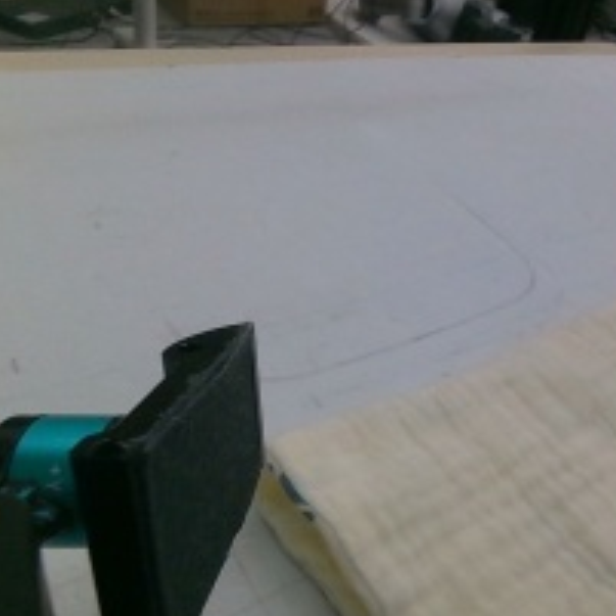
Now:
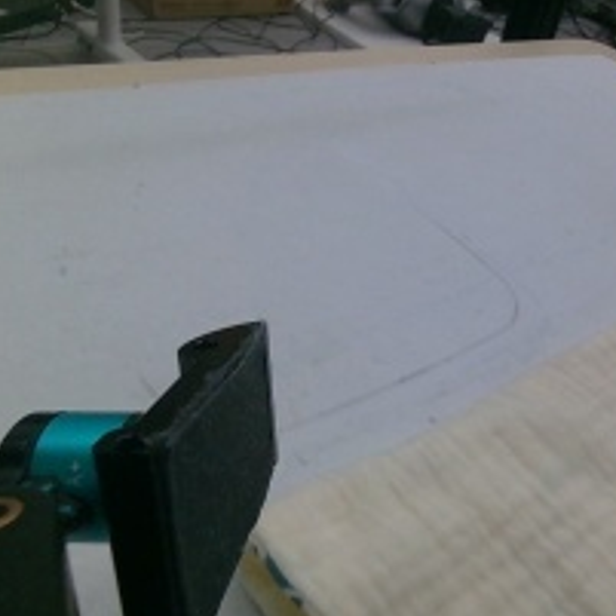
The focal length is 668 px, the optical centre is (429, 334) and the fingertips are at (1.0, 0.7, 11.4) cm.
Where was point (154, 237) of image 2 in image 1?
[183, 201]
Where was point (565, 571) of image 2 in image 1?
[571, 513]
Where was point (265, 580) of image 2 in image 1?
[279, 501]
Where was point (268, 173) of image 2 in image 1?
[294, 148]
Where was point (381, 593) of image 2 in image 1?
[391, 515]
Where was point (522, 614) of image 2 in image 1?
[527, 548]
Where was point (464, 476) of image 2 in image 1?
[475, 420]
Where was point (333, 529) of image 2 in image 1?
[347, 457]
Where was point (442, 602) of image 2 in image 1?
[450, 530]
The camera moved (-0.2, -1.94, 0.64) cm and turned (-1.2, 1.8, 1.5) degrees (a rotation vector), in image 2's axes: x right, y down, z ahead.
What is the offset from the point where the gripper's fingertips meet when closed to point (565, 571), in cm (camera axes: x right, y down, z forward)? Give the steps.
Same point in image 1: (571, 513)
Lens distortion: small
Corrected for the turn = (571, 513) rotated by (1.2, -1.8, -1.5) degrees = (553, 494)
Parallax in y = 494 - 571 = -77 px
Pixels from centre = 494 - 334 = 160 px
Depth = (focal length × move down - pixels from centre × move ahead) / parallax = (668 × (-1.94) - 160 × 0.64) / (-77) = (-1295.92 - 102.4) / (-77) = -1398.32 / (-77) = 18.2 cm
Right of the camera = (x - centre x) × depth / focal length = (565 - 429) × 18.2 / 668 = 3.7 cm
Down from the camera = (y - centre y) × depth / focal length = (571 - 334) × 18.2 / 668 = 6.5 cm
From the fingertips = (right, down, depth) - fingertips = (3.7, 6.5, 18.2) - (1.0, 0.7, 11.4) = (2.7, 5.8, 6.8) cm
Would the fingertips close on that exact spot? no
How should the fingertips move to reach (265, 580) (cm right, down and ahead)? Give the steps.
Same point in image 1: (279, 501)
Lens distortion: small
Corrected for the turn = (279, 501) rotated by (1.2, -1.8, -1.5) degrees = (262, 492)
Parallax in y = 492 - 580 = -88 px
Pixels from centre = 492 - 334 = 158 px
Depth = (focal length × move down - pixels from centre × move ahead) / parallax = (668 × (-1.94) - 158 × 0.64) / (-88) = (-1295.92 - 101.12) / (-88) = -1397.04 / (-88) = 15.9 cm
Right of the camera = (x - centre x) × depth / focal length = (265 - 429) × 15.9 / 668 = -3.9 cm
Down from the camera = (y - centre y) × depth / focal length = (580 - 334) × 15.9 / 668 = 5.9 cm
From the fingertips = (right, down, depth) - fingertips = (-3.9, 5.9, 15.9) - (1.0, 0.7, 11.4) = (-4.9, 5.2, 4.5) cm
Would the fingertips close on that exact spot? no
